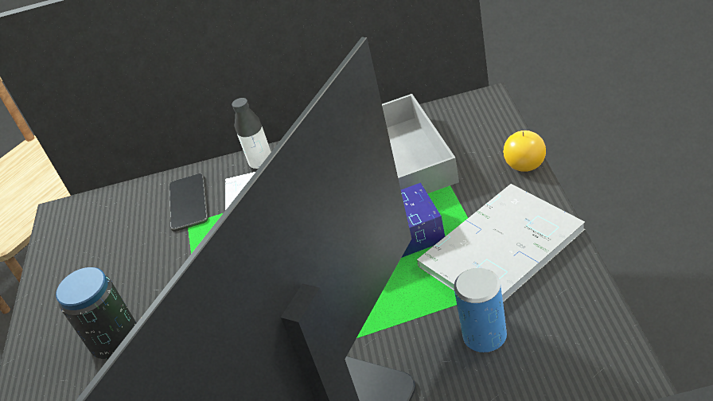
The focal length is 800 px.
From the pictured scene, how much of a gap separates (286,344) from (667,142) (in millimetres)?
2060

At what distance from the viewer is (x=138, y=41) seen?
1.699m

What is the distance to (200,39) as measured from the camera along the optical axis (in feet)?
5.635

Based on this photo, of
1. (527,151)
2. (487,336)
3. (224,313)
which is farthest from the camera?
(527,151)

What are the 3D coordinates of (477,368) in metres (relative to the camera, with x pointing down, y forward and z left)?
(0.247, 1.166, -0.177)

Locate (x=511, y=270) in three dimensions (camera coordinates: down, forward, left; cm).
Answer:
(11.2, 126.7, -24.6)

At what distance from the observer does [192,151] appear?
189.9 centimetres

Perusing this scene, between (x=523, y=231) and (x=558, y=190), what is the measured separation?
0.134 m

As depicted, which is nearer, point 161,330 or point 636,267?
point 161,330

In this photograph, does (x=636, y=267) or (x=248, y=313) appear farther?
(x=636, y=267)

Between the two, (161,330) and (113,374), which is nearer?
(113,374)

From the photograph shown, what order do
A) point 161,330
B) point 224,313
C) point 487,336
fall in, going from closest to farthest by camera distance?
point 161,330 → point 224,313 → point 487,336

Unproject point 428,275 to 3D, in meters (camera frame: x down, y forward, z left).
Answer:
(0.125, 1.320, -0.119)

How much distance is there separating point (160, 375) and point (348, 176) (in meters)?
0.386

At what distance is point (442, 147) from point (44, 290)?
790mm

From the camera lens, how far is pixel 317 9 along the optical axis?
1.716 m

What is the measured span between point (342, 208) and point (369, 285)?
0.536 ft

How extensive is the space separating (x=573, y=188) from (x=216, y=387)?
1.945m

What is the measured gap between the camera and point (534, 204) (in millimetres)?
1366

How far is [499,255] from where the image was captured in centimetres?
129.6

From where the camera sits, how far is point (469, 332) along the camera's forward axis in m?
1.159

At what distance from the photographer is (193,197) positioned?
5.217 feet

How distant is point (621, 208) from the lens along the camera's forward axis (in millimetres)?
2474
